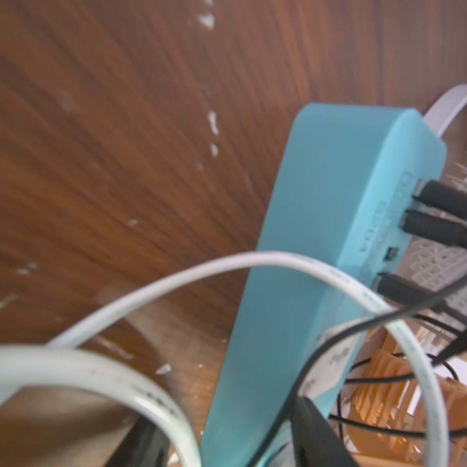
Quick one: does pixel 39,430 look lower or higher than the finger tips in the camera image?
lower
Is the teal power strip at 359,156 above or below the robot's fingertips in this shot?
above
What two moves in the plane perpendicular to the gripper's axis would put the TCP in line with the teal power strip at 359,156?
right 3.8cm; up 7.4cm
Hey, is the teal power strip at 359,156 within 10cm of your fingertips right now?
yes
